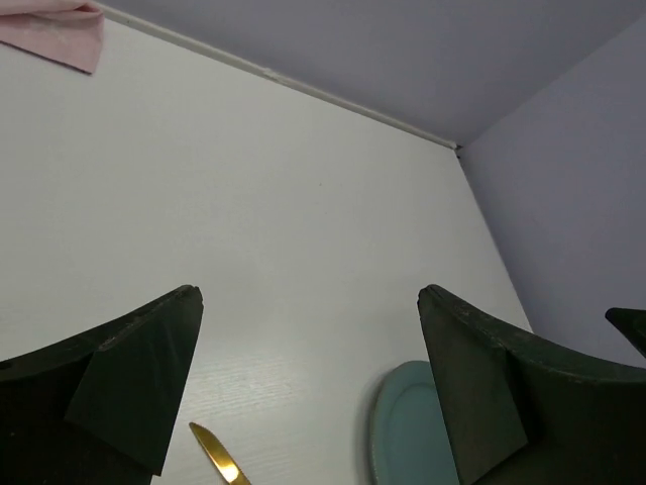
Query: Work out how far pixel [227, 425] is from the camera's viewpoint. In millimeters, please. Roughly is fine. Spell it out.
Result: three hundred fifty-four millimetres
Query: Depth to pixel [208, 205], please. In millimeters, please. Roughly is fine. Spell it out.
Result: four hundred forty-six millimetres
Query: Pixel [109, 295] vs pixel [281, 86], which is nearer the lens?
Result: pixel [109, 295]
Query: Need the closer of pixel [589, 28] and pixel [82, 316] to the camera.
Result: pixel [82, 316]
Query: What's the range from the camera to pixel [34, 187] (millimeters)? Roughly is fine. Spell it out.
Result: three hundred forty-eight millimetres
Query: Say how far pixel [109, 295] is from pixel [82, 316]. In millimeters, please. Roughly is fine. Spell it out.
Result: twenty-eight millimetres
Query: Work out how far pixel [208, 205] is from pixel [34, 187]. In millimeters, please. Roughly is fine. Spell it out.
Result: one hundred sixty millimetres
